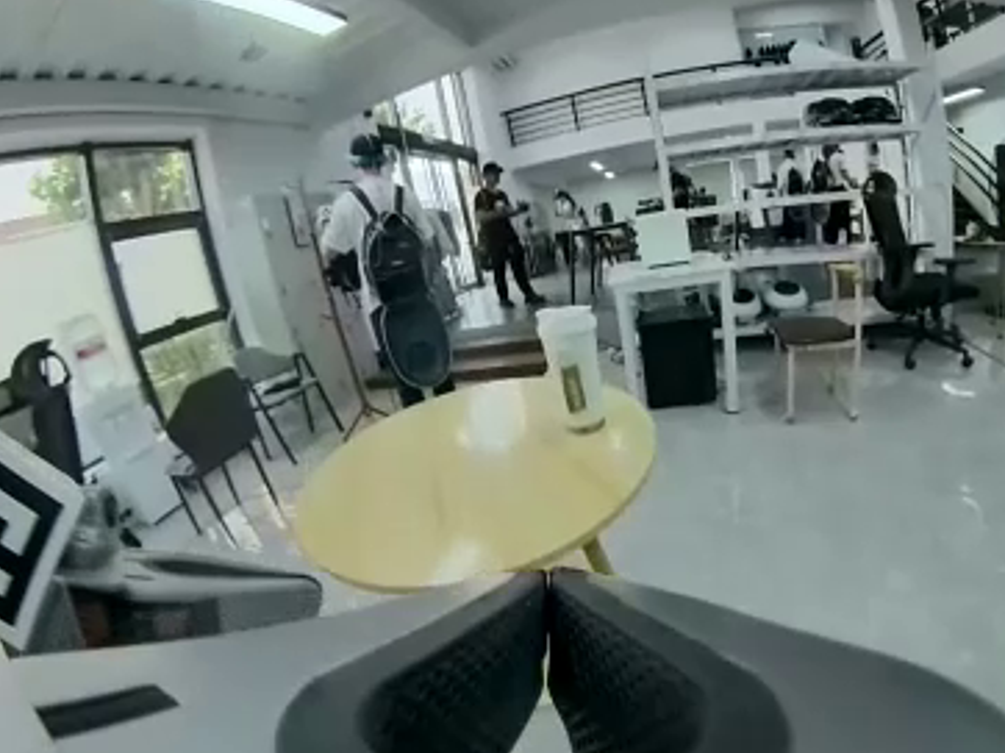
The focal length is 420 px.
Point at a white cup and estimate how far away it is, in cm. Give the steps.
Location: (567, 329)
Opposite edges: (564, 306), (576, 428)
Size in the image = sqrt((576 - 564)**2 + (428 - 306)**2) = 123 px
Actual size ~ 18.6 cm
Distance = focal length * actual size / size in the image = 420 * 18.6 / 123 = 63.5 cm
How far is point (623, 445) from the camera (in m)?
0.608
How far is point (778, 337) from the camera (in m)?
1.815
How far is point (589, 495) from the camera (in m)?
0.510
